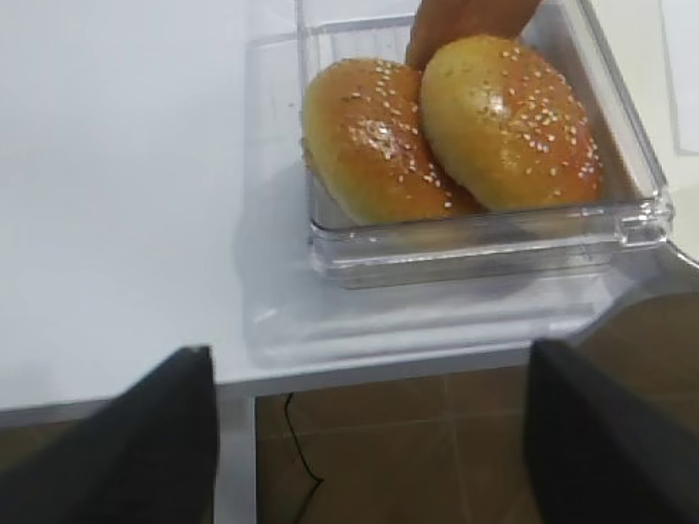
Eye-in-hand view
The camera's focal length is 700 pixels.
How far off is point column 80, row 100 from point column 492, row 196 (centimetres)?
24.0 cm

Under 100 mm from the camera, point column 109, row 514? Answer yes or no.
Yes

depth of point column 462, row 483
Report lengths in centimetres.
105.7 cm

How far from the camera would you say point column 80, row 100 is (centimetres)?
38.3 cm

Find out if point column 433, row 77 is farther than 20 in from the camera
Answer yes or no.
No

